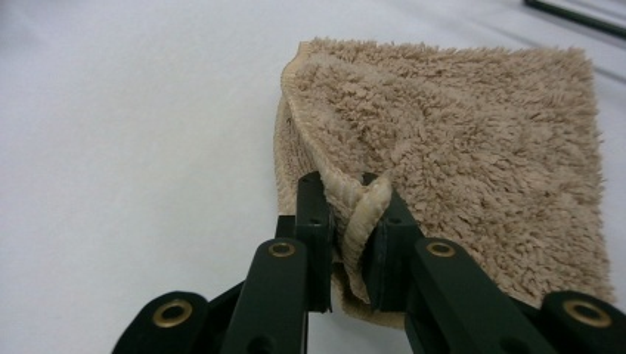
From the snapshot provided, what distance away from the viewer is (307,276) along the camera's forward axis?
67 mm

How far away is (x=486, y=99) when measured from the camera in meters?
0.146

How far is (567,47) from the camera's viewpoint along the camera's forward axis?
0.162 m

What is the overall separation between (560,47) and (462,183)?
0.108 metres

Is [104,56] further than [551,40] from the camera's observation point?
Yes

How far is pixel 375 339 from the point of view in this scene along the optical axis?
10.7 cm

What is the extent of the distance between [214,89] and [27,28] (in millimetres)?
180

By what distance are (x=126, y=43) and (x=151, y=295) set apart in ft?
0.571

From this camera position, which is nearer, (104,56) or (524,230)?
(524,230)

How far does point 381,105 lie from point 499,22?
3.75 inches

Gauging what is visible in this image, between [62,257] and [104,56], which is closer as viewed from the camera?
[62,257]

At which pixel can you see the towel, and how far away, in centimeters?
(473, 148), 12.9 centimeters

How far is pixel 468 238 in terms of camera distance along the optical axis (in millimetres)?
112

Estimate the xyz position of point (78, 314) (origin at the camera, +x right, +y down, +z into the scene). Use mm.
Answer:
(-104, 61, 142)

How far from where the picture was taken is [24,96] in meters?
0.210

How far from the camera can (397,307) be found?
8.0cm

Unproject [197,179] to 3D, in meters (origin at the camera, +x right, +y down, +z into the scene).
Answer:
(-0.058, 0.001, 0.163)

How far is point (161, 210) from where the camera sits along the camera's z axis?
0.521 feet
